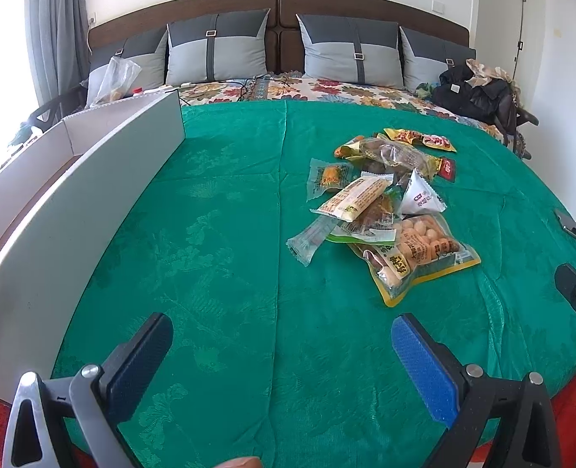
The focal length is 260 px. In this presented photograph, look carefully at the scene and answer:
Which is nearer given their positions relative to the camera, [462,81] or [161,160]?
[161,160]

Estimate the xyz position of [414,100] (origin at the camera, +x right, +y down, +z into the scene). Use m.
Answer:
(0.619, -0.649, 1.032)

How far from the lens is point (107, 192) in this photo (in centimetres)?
23.9

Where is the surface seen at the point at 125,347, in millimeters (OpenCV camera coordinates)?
(-57, 40, 72)

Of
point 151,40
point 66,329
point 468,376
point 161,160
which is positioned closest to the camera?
point 468,376

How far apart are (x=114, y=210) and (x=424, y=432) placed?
373 mm

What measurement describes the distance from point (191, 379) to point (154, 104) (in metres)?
0.363

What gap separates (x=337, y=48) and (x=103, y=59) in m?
1.366

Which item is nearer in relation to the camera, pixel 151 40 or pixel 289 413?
pixel 289 413

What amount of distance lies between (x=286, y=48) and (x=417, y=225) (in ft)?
4.647

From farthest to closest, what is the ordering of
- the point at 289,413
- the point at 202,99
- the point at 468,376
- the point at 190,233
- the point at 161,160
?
the point at 202,99 → the point at 161,160 → the point at 190,233 → the point at 289,413 → the point at 468,376

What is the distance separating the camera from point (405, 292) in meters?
0.208

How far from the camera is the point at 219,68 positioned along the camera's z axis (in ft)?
3.615

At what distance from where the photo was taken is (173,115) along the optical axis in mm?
381

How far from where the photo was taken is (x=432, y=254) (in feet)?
0.732

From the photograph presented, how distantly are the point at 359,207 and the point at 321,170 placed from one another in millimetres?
127

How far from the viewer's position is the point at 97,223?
0.742ft

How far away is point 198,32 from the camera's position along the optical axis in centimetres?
100.6

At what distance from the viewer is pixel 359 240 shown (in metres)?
0.232

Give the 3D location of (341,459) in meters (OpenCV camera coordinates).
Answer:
(0.037, 0.147, 0.119)

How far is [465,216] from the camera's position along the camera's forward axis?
29.9cm

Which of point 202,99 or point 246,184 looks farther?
point 202,99

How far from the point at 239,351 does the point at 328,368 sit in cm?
6.8
